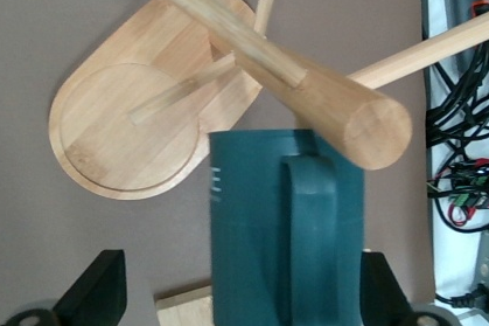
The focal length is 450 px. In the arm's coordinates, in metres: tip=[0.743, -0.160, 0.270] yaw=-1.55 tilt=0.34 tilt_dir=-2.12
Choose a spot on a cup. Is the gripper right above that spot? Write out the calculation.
Cup: pixel (284, 252)
Spot straight below the gripper: (219, 224)
Gap right in the image ≈ 0.022 m
Gap up in the image ≈ -0.003 m
Image right, in the arm's axes = (cos(yaw), sin(yaw)) = (cos(-1.55), sin(-1.55)) = (0.021, -1.000)
Image up, in the arm's axes = (-sin(yaw), cos(yaw)) = (1.000, 0.021)
Move = gap right × image right + gap up × image up = 0.022 × (0.021, -1.000) + (-0.003) × (1.000, 0.021) = (-0.003, -0.022) m
New position = tip + move = (0.743, -0.160) + (-0.003, -0.022) = (0.740, -0.182) m
Distance to move = √((-0.003)² + (-0.022)²) = 0.022 m
Lined up (within 0.02 m)? 0.022 ≥ 0.02, so no
